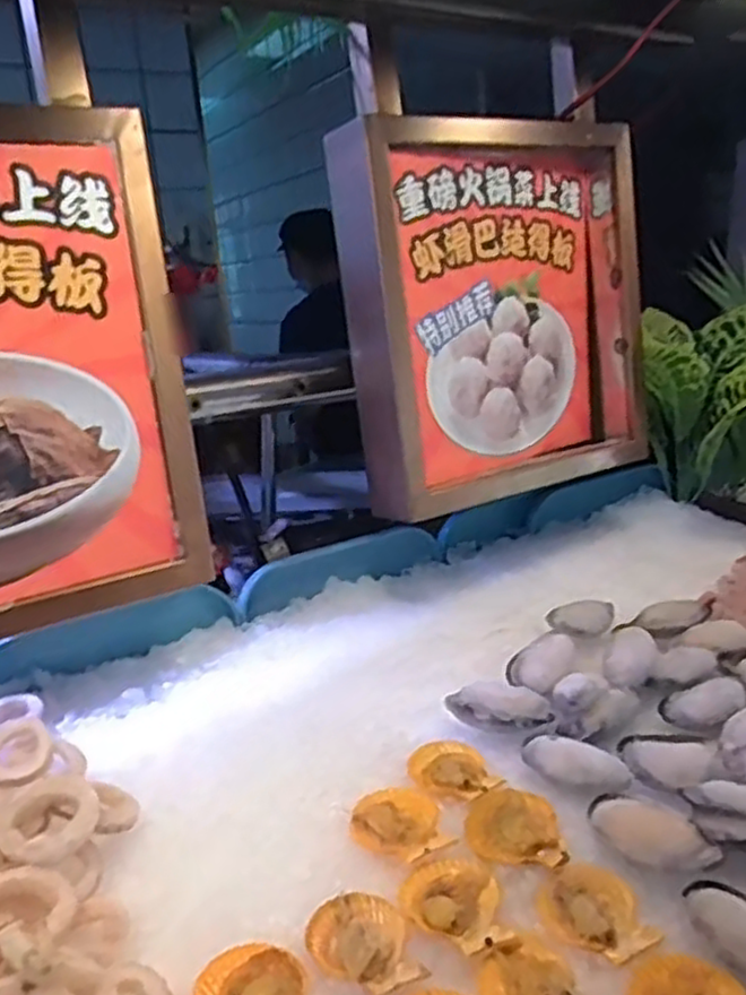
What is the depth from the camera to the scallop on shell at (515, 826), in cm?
57.4
